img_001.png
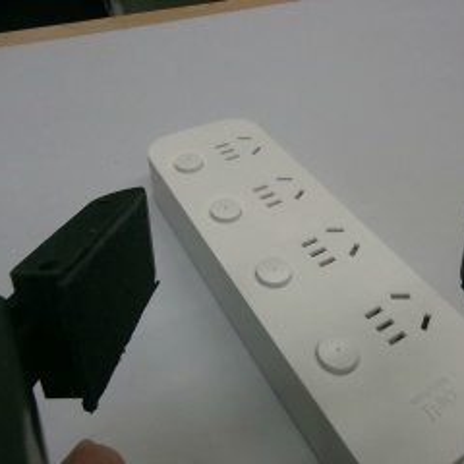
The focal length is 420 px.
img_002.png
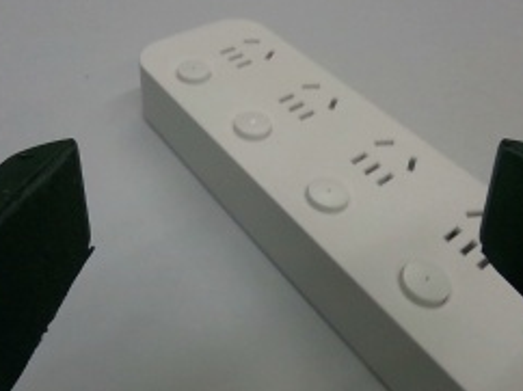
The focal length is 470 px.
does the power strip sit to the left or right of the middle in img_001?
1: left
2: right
2
